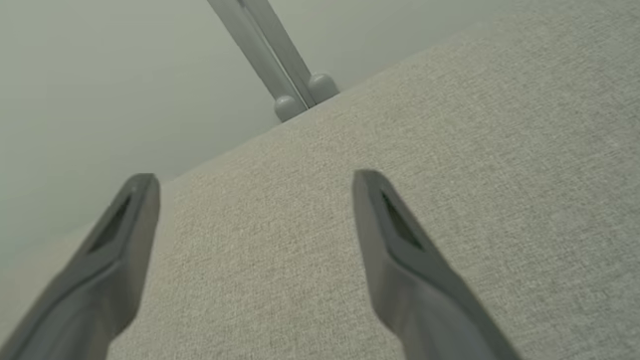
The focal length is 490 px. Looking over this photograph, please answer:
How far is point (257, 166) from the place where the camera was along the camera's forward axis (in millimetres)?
396

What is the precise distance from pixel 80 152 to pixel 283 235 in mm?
578

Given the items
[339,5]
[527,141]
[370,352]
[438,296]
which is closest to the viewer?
[438,296]

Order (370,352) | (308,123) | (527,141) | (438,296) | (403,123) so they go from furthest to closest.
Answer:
1. (308,123)
2. (403,123)
3. (527,141)
4. (370,352)
5. (438,296)

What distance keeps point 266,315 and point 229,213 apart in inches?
4.36

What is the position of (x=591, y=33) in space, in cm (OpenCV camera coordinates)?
(16.6, -9.1, 32.6)

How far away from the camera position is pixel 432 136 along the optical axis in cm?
31.9

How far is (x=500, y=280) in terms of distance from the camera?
0.229 meters

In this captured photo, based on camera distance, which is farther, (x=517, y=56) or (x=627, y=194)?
(x=517, y=56)

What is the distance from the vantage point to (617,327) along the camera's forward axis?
19.8 centimetres

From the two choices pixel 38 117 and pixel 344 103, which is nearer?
pixel 344 103

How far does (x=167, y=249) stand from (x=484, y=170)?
22.7 cm

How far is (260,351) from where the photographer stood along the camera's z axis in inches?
10.02

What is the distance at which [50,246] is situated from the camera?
0.489 m

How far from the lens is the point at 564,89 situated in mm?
299

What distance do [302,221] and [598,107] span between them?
0.562 ft

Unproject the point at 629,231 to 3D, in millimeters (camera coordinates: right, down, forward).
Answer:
(124, 20, 222)

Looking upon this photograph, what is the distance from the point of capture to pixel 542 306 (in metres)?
0.214

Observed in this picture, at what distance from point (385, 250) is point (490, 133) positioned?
0.227 meters

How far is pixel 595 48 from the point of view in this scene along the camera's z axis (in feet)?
1.030

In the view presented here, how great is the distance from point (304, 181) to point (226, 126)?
0.457m

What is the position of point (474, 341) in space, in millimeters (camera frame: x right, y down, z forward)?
(21, 23, 75)

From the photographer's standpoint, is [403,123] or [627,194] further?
[403,123]
